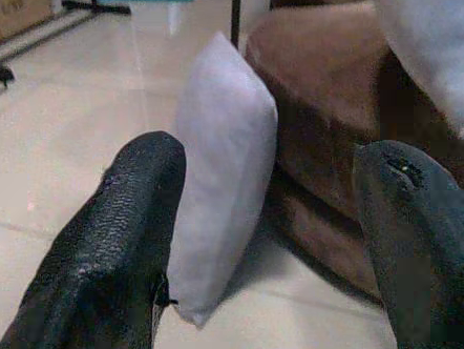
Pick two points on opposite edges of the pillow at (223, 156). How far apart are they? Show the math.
Physical span: about 40.7 cm
Endpoints: (215, 307), (230, 44)
Span in pixels = sqrt((230 - 215)^2 + (307 - 44)^2) = 263 px
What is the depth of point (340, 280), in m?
0.738
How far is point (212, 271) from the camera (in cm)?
62.8
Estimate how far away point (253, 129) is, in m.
0.520
